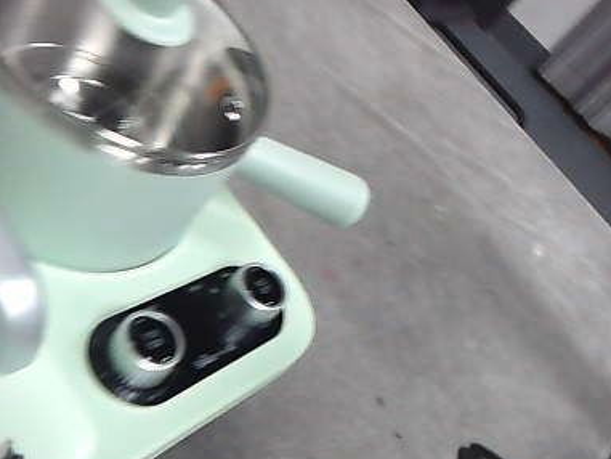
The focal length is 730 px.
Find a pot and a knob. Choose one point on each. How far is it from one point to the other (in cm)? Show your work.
Pot: pixel (109, 134), depth ≈ 30.3 cm
Knob: pixel (149, 344), depth ≈ 34.5 cm
Offset across the image ≈ 9.1 cm
Depth offset = 34.5 - 30.3 = 4.2 cm
Straight-line distance = √(offset across the image² + depth offset²) = √(9.1² + 4.2²) = 10.0 cm
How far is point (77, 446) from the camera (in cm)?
28.3
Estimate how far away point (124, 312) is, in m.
0.37
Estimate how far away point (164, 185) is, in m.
0.33
